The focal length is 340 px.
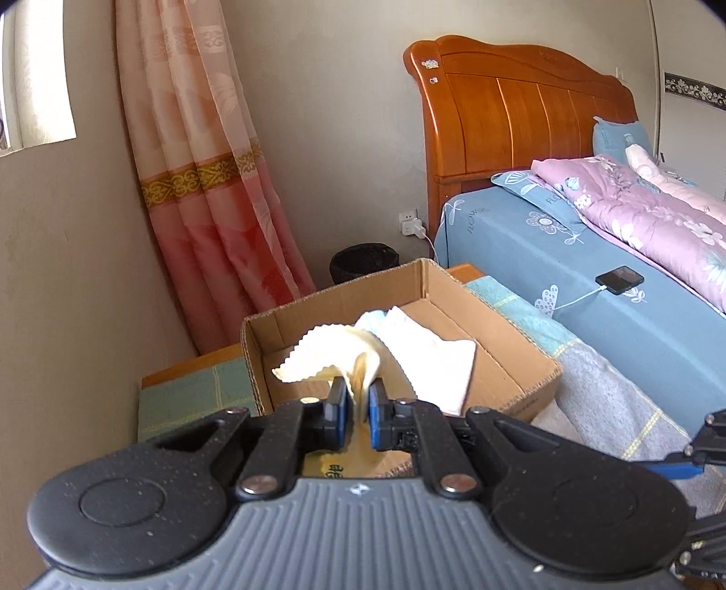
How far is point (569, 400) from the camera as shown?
0.306 m

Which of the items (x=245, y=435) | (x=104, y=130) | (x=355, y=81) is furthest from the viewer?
(x=355, y=81)

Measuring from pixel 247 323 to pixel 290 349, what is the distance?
6.8 centimetres

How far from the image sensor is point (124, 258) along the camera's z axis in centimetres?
47.9

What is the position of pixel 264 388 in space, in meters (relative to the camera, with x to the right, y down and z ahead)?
(-0.099, 0.087, 0.339)

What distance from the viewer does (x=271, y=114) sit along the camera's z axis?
0.973 m

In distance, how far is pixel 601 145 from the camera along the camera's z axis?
47.32 inches

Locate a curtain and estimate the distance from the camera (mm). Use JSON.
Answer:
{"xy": [203, 181], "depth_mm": 653}

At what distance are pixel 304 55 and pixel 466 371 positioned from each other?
3.641ft

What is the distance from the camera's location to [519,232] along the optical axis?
35.23 inches

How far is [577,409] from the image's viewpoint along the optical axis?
0.974 feet

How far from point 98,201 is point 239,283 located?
1.408 feet

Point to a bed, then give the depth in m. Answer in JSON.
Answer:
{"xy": [567, 254], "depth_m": 0.770}

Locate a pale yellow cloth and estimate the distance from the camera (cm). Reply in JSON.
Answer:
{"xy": [331, 357], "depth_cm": 15.0}

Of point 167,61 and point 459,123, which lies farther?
point 459,123

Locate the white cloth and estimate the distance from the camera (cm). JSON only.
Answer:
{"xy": [436, 357], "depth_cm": 35.2}

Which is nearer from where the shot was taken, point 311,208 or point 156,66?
point 156,66

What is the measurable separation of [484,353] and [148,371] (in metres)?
0.489

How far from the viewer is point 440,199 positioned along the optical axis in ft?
3.807

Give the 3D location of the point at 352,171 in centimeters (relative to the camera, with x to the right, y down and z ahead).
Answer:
(-2.5, -49.3, 118.3)

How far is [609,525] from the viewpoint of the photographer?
0.125 feet

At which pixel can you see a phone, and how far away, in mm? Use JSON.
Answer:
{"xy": [620, 279], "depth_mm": 645}
